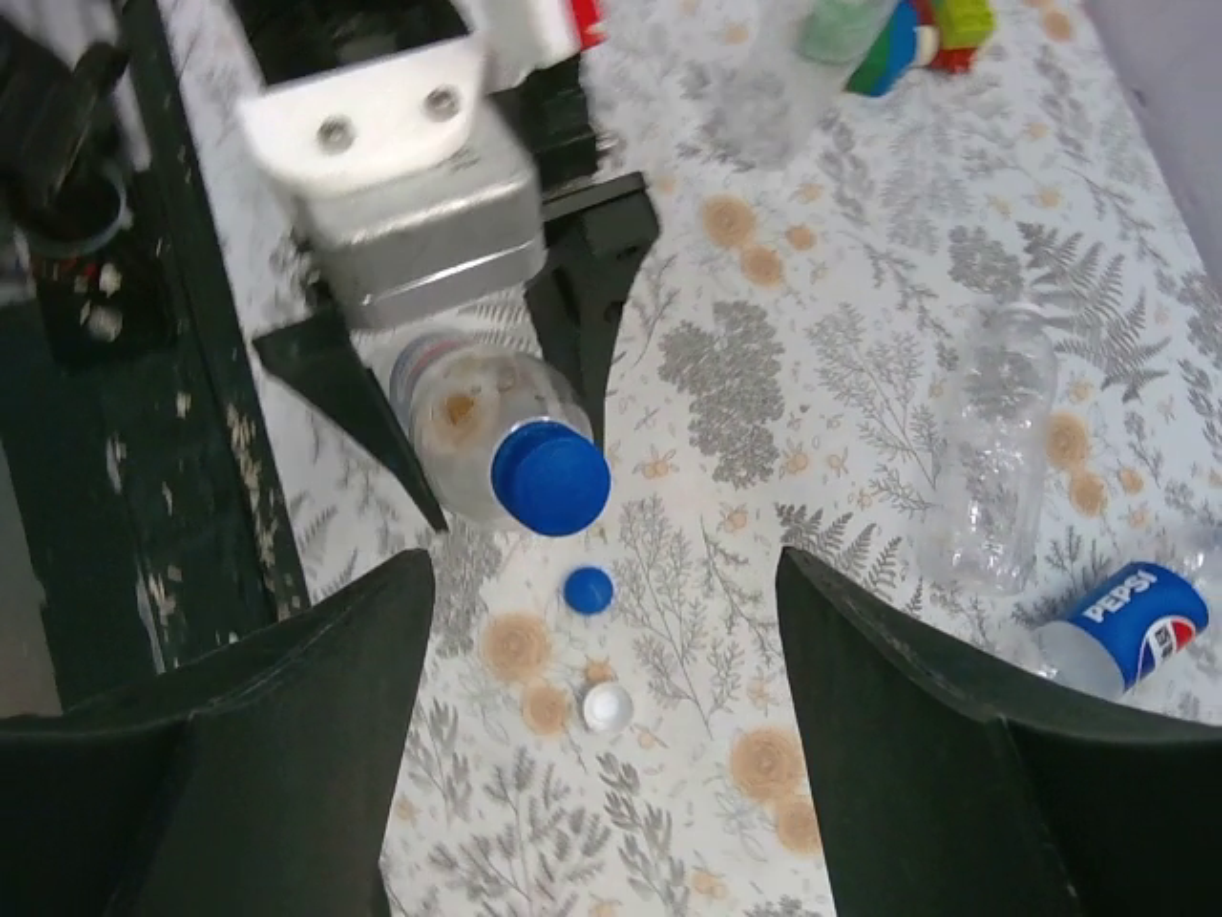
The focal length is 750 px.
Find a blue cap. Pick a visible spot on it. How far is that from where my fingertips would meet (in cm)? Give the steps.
Where the fingertips would meet: pixel (604, 563), depth ≈ 14.9 cm
Blue cap: pixel (548, 472), depth ≈ 20.4 cm
Ahead = object depth − fingertip depth = 20.4 − 14.9 = 5.5 cm
Right of the fingertips ≈ -1.6 cm
Down from the fingertips ≈ -1.8 cm
Total distance = √(ahead² + right² + down²) = √(5.5² + (-1.6)² + (-1.8)²) = 6.0 cm
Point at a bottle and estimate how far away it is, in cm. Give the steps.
Location: (493, 421)
Edges: (424, 471), (575, 397)
Apparent span = √((575 − 424)² + (471 − 397)²) = 168 px
Actual span ≈ 5.5 cm
Distance = focal length × actual span ÷ apparent span = 750 × 5.5 ÷ 168 = 24.6 cm
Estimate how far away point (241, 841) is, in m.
0.072
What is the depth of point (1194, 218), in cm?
59.0
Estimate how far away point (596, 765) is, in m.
0.451
